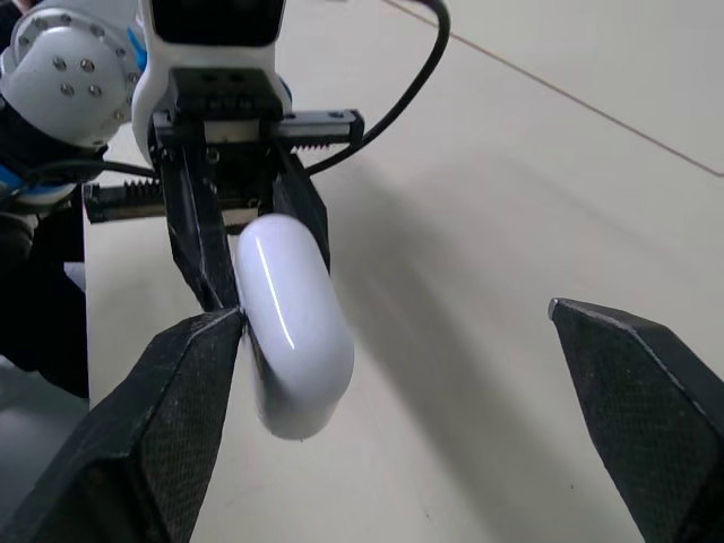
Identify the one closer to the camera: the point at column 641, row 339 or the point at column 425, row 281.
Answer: point at column 641, row 339
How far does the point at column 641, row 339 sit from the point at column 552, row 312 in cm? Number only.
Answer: 3.4
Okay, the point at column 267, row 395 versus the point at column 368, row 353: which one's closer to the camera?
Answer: point at column 267, row 395
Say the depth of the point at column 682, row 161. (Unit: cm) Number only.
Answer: 25.9
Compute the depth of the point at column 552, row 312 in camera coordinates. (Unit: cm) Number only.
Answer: 10.5
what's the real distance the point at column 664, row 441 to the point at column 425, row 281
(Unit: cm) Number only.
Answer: 19.3
